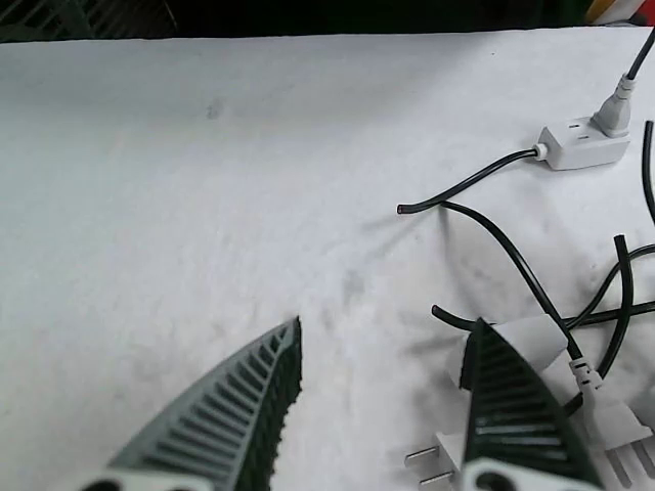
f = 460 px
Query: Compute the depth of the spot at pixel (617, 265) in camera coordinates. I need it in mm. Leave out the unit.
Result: 227
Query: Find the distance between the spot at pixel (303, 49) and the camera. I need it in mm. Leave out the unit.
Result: 334
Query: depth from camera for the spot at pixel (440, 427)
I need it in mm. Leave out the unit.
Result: 193
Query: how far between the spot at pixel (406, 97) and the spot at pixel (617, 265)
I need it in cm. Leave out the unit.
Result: 15.7
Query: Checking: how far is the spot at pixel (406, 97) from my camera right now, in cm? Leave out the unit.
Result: 30.3
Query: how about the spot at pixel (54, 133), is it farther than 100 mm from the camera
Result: Yes.
